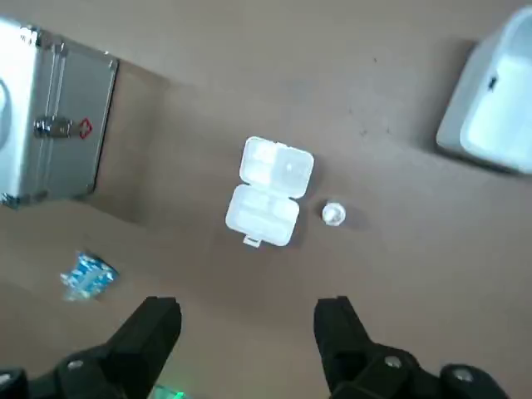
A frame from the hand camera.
How wide is the small white medicine box at [276, 170] from the gripper's point of view? Report lengths in centimeters. Digits only. -> 10
Report the depth value at the silver case at [52, 76]. Report lengths in centimeters. Digits only. -> 43
Please compute the straight-line distance between the small white medicine box at [276, 170] and the silver case at [52, 76]. Report lengths in centimeters. Digits only. -> 33
I'd like the real length of the small white medicine box at [276, 170], please. Report lengths in centimeters. Digits only. -> 16
